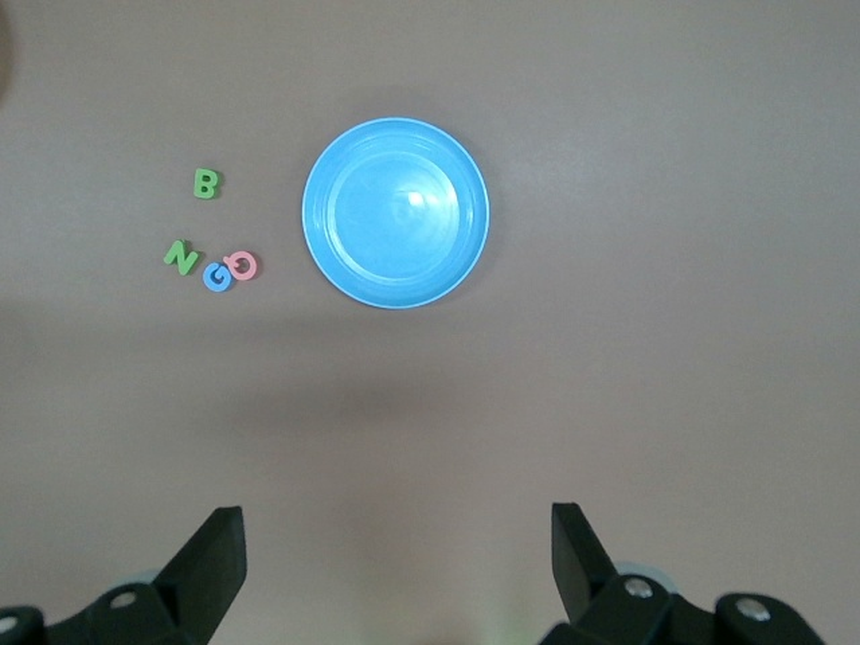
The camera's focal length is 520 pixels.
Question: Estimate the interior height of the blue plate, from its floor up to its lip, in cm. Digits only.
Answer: 2

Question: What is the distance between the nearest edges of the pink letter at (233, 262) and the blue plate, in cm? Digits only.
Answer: 7

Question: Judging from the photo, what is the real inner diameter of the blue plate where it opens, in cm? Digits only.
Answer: 19

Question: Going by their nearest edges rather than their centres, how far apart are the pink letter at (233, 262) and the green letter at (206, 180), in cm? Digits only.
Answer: 6

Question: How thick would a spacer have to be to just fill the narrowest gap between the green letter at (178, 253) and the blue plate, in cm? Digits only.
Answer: 13

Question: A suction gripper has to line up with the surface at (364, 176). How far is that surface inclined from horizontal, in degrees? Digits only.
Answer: 2

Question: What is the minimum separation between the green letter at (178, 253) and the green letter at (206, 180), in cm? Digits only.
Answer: 5

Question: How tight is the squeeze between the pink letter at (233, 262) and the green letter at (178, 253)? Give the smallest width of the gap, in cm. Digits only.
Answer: 3

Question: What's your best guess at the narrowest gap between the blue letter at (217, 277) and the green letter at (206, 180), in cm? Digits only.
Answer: 7

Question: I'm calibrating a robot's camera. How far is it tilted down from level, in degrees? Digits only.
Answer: 80

